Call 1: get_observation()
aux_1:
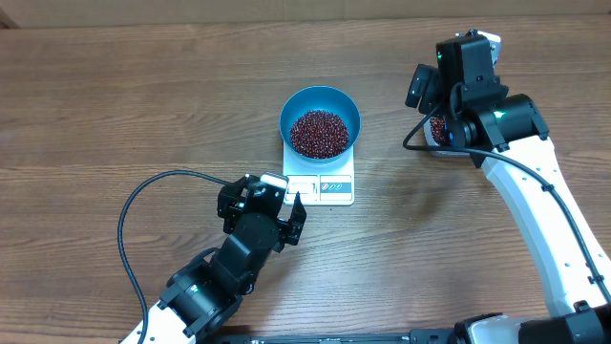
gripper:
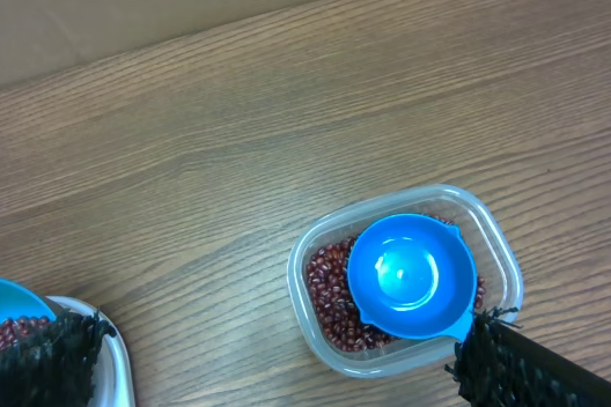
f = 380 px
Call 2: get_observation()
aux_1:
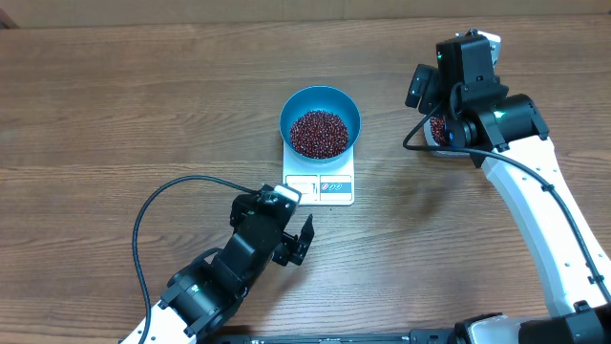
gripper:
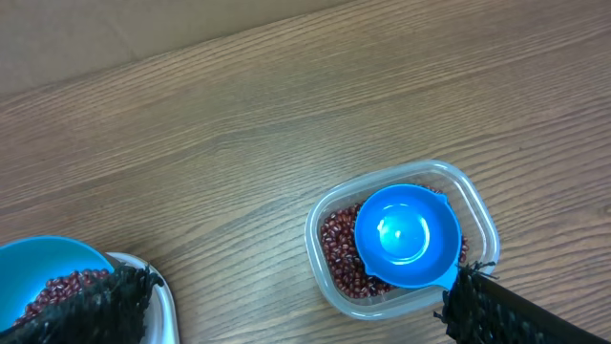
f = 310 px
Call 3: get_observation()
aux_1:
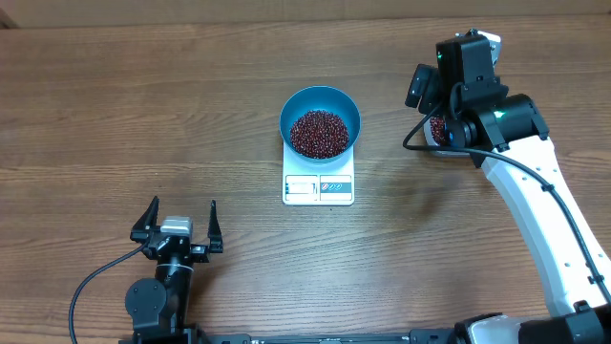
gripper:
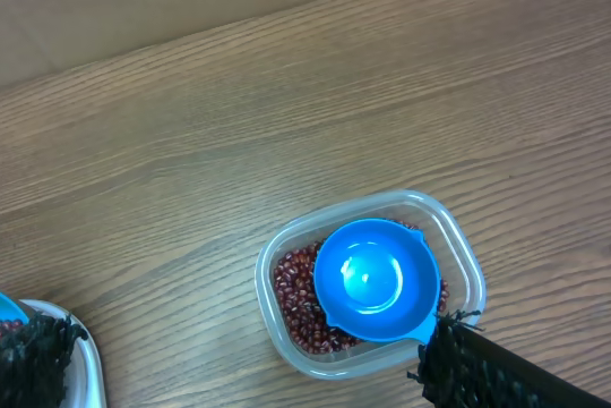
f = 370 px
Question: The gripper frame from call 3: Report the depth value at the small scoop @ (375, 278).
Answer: ~29.1 cm.

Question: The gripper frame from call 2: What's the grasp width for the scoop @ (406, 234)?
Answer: ~8.8 cm.

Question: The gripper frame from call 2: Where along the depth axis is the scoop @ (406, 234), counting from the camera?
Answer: ~29.0 cm.

